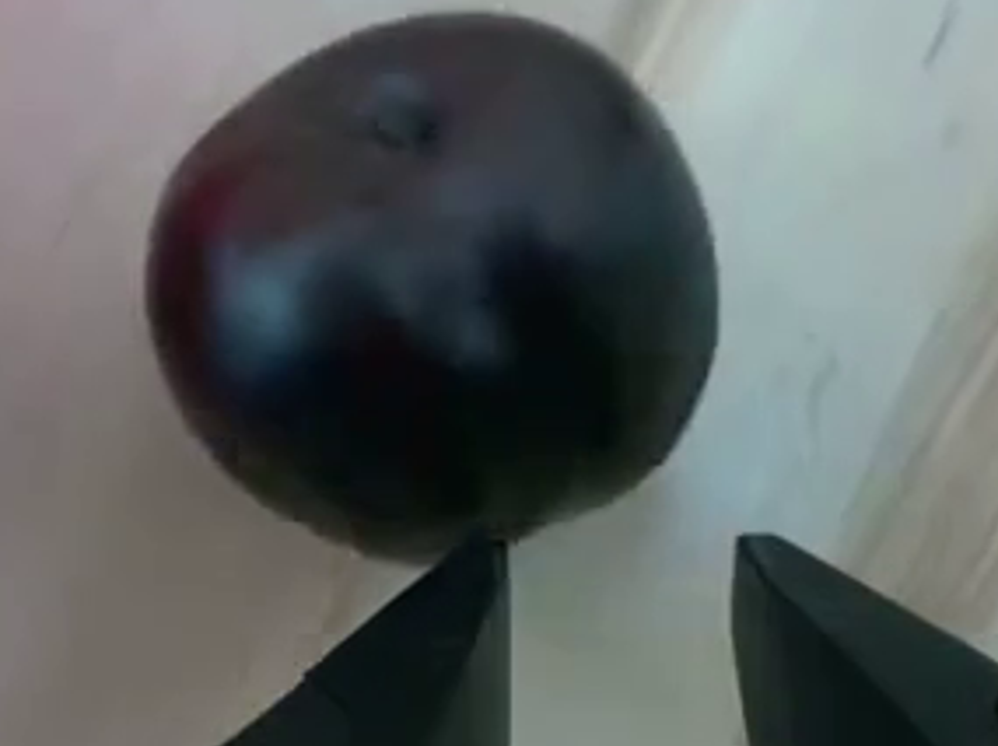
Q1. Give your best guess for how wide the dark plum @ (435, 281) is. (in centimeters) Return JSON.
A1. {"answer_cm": 5.5}

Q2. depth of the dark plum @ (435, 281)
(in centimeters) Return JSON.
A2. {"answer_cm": 9.7}

